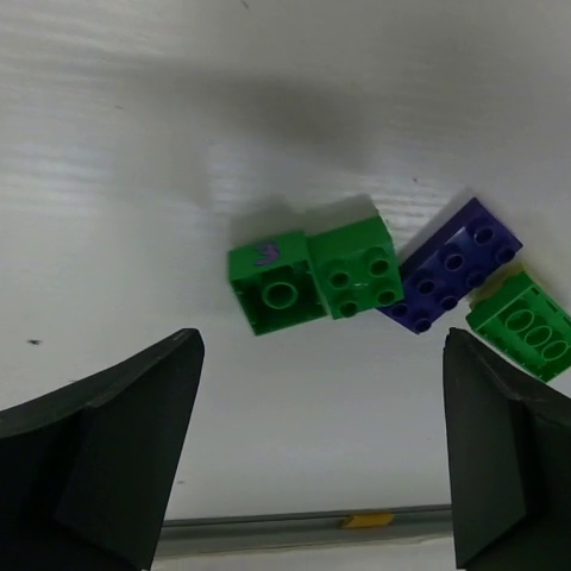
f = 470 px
<question>If you convert top-origin pixel y to y-up coordinates using y' = height - y, which has the smaller y', the metal rail at pixel (301, 529) or the purple lego at pixel (450, 264)?</question>
<answer>the metal rail</answer>
<question>If the left and right halves of the photo were swapped, would the purple lego at pixel (450, 264) end up in the right half?</question>
<answer>no</answer>
<question>If the camera panned left, would the purple lego at pixel (450, 264)'s distance from the centre of the view grow?</question>
<answer>yes</answer>
